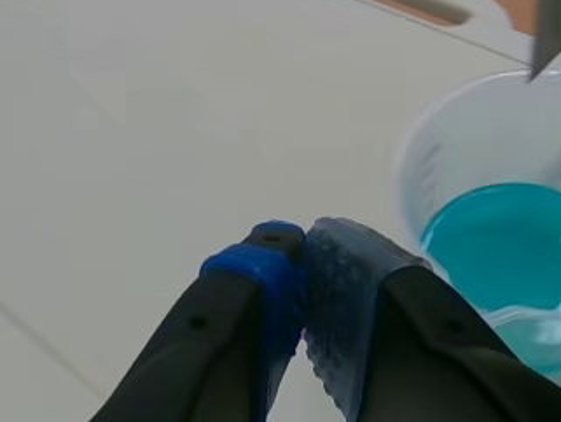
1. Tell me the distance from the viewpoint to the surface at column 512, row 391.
6.9 cm
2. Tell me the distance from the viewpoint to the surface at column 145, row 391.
6.8 cm
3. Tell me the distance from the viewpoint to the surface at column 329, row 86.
37.0 cm
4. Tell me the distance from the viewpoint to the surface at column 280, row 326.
10.1 cm
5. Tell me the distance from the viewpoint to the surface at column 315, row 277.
11.0 cm
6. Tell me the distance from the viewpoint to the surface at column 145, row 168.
35.9 cm
